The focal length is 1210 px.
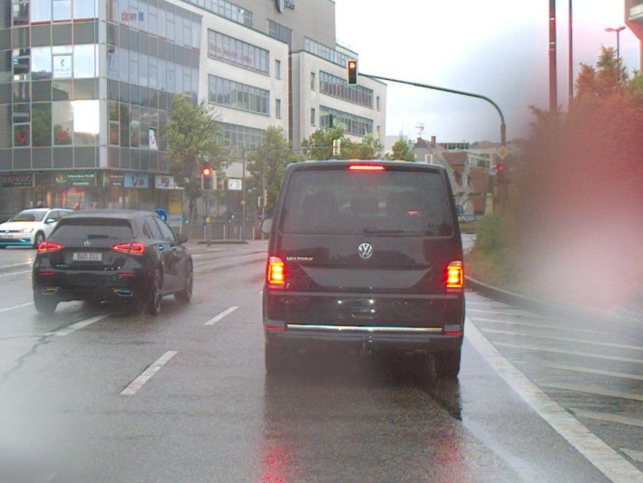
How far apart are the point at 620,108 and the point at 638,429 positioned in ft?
34.3

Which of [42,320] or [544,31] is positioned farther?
[544,31]

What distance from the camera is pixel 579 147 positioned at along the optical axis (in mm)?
19217

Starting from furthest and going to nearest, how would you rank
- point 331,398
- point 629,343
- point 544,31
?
1. point 544,31
2. point 629,343
3. point 331,398

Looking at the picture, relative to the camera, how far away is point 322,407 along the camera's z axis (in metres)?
10.6

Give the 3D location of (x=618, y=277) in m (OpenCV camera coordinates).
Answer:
(4.17, 0.47, 17.29)

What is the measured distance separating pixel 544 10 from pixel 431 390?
22399 millimetres

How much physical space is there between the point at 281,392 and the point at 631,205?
9250 mm

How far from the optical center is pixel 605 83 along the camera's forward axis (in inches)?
745

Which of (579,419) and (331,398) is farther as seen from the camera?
(331,398)

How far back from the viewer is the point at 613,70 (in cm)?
1882

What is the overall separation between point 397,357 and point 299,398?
93 cm

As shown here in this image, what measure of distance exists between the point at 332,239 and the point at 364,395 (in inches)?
52.2

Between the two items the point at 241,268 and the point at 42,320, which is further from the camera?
the point at 42,320

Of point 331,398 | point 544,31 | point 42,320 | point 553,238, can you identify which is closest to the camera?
point 331,398

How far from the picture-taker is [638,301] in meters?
16.6

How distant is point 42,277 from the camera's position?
16.3 metres

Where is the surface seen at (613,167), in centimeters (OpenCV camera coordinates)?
(438, -106, 1842)

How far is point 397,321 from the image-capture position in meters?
10.7

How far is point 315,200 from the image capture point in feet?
35.2

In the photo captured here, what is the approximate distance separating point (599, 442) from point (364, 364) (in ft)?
9.19

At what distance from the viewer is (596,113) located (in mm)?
18764

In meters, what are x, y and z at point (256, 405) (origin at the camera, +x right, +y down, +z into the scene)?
(-0.57, 1.38, 10.65)
